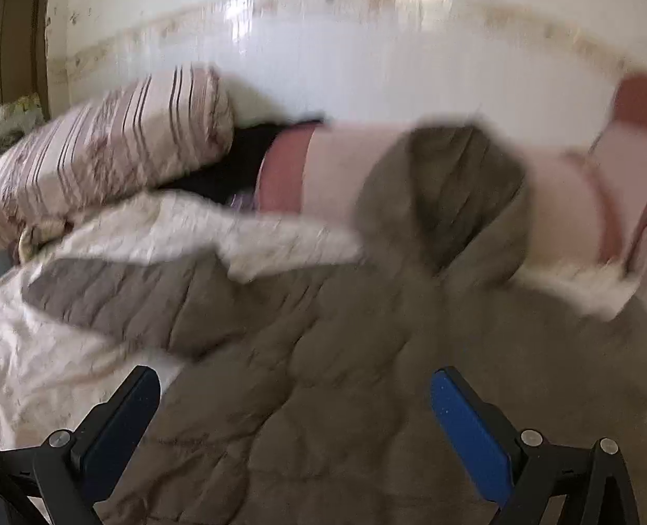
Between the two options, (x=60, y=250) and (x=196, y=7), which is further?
(x=196, y=7)

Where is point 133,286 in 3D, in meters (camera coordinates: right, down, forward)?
(-0.249, 0.030, 0.369)

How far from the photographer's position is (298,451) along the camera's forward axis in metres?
0.200

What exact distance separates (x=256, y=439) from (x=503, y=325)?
300 mm

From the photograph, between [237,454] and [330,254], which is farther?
[330,254]

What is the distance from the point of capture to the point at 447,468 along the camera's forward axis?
0.623 feet

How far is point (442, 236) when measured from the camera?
19.16 inches

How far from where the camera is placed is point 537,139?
670mm

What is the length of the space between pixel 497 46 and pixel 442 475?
879 mm

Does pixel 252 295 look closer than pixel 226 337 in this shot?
No

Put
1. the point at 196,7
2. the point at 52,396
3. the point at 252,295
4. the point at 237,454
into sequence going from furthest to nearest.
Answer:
the point at 196,7
the point at 252,295
the point at 52,396
the point at 237,454

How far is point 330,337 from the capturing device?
0.314 m

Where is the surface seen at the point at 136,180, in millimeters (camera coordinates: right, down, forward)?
(-372, -171, 554)

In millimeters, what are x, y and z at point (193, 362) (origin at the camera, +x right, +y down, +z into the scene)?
(-126, 97, 284)

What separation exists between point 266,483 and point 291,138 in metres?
0.595

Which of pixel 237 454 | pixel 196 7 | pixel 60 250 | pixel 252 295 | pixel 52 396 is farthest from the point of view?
pixel 196 7

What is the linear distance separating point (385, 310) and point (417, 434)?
159 millimetres

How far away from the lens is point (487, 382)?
26.7 cm

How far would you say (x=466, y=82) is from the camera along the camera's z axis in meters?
0.648

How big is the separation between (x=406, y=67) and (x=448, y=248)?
0.480 meters

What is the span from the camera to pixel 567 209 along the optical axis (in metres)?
0.489

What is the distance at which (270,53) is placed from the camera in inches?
27.03

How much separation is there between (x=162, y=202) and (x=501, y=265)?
2.044ft
